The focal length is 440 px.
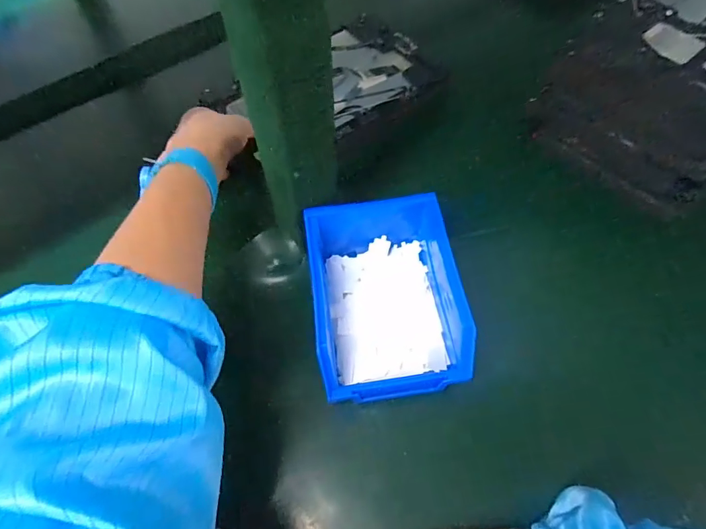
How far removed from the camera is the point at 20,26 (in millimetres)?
1014

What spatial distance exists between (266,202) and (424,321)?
0.176 metres

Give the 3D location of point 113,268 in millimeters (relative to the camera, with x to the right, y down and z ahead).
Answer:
(-118, 2, 217)

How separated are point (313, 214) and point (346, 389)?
0.435 feet

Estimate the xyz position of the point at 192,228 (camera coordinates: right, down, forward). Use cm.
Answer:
(-10.6, -2.4, 29.1)

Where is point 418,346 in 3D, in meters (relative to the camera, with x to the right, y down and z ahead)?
(0.052, 0.065, 0.350)

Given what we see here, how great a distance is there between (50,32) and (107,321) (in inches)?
47.94

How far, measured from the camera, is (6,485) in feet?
0.466

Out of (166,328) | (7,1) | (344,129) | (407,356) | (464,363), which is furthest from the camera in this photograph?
(7,1)

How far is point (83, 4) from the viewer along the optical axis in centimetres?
75.1

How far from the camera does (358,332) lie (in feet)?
1.171

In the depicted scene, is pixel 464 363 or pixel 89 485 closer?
pixel 89 485

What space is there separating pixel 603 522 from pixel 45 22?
4.510 ft

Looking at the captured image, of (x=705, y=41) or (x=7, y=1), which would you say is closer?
(x=705, y=41)

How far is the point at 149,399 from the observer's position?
0.614 feet

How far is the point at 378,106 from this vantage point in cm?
47.5

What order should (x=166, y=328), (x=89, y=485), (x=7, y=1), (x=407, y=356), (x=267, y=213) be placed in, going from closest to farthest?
(x=89, y=485) → (x=166, y=328) → (x=407, y=356) → (x=267, y=213) → (x=7, y=1)

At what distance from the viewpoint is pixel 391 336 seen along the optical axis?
0.355 metres

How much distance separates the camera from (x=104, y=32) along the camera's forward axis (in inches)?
31.38

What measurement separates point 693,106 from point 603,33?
0.101 metres

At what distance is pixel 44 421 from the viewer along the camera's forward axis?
166 millimetres

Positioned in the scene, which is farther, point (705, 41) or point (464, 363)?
point (705, 41)

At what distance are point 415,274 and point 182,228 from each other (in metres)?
0.190
